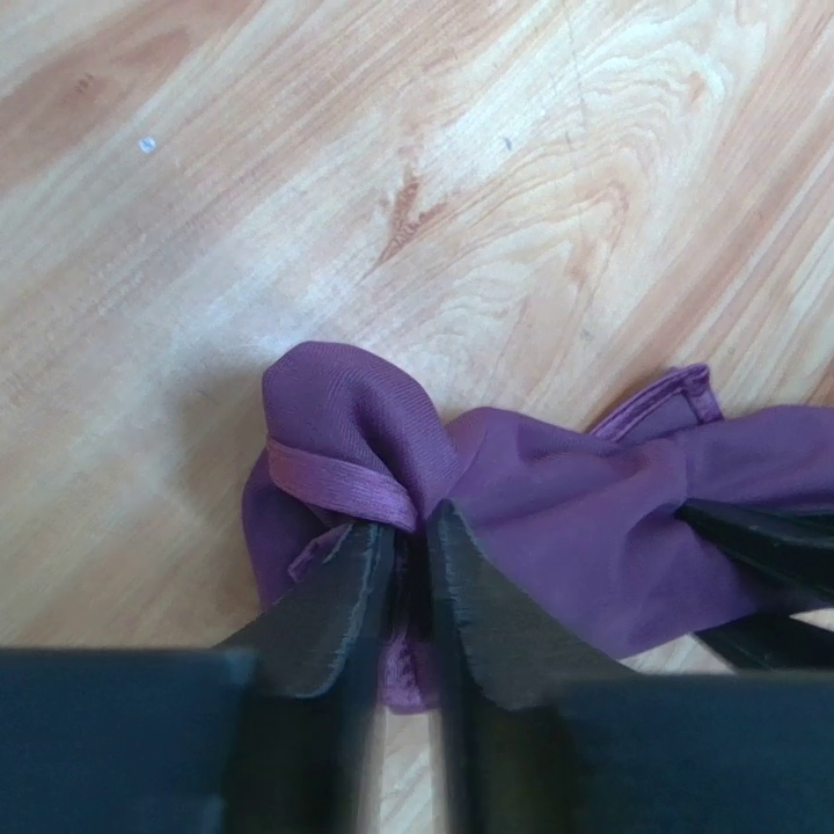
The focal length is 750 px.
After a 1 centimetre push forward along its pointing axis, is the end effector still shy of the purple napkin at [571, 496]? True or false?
true
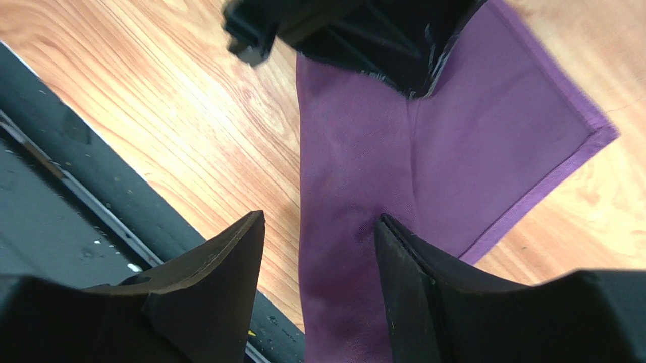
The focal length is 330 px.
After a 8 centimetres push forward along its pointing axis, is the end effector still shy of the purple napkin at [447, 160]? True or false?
false
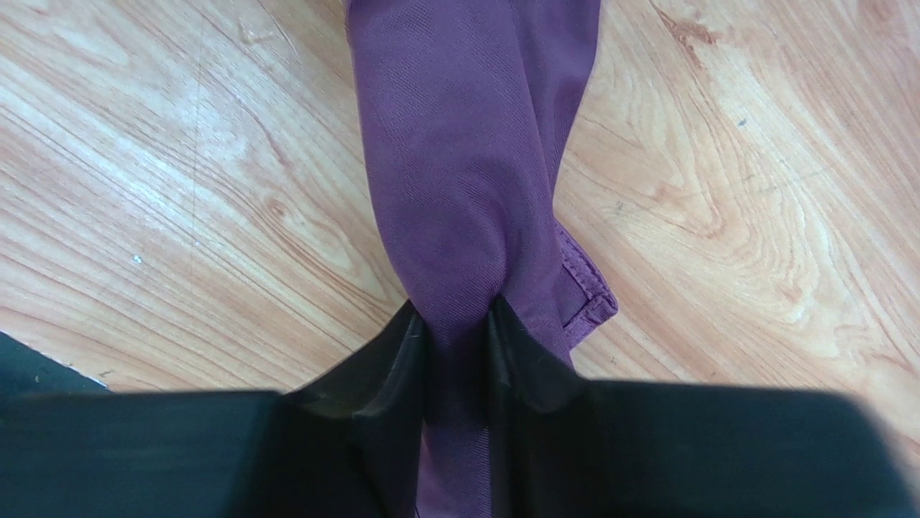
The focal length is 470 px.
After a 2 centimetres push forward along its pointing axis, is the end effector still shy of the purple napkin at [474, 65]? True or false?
true
